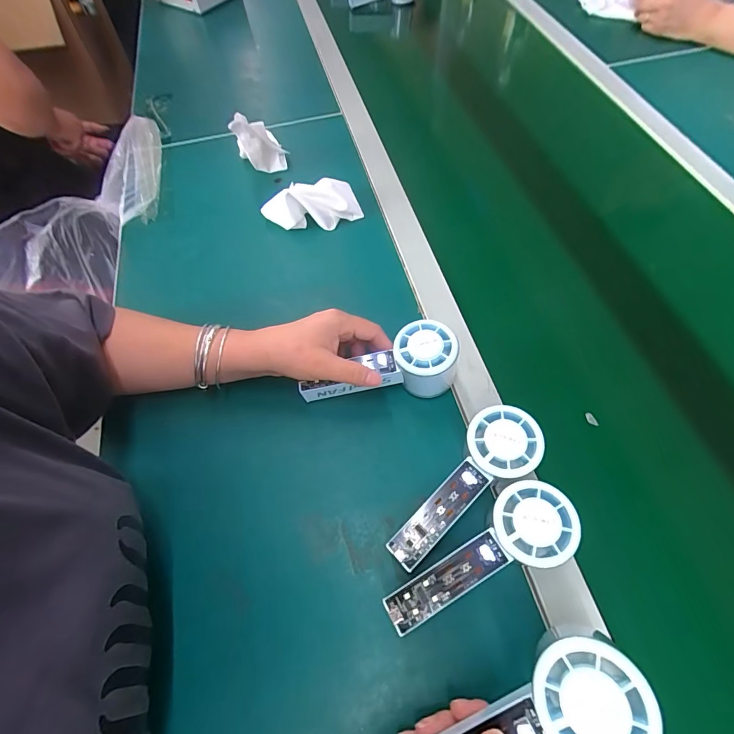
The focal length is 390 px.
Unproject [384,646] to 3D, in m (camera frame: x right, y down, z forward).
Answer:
(0.013, 0.211, 0.296)

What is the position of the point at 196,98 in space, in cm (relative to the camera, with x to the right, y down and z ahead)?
(-45.6, -71.8, 104.6)

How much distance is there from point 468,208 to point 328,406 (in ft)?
4.631

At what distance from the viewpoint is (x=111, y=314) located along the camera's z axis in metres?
0.378

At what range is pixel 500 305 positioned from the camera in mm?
1778

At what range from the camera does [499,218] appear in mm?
1574

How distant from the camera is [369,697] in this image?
281mm

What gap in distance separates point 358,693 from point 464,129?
1.439 metres

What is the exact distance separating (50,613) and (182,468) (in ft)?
0.525

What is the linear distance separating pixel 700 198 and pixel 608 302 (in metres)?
0.456

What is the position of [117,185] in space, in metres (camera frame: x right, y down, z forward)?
(-0.449, -0.327, 0.704)

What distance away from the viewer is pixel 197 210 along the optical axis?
534 millimetres

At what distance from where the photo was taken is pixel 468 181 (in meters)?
1.449

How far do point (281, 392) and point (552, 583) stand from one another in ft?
0.966

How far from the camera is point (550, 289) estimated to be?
1.647 meters

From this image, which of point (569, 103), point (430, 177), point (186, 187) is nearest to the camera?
point (186, 187)

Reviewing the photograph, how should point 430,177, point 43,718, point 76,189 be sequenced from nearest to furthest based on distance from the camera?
point 43,718 → point 76,189 → point 430,177

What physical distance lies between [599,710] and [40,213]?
0.953 m

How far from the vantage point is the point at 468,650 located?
286mm

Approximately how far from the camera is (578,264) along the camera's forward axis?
59.78 inches

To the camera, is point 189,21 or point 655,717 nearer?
point 655,717

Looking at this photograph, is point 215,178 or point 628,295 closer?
point 215,178

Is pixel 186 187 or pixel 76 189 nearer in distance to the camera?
pixel 186 187
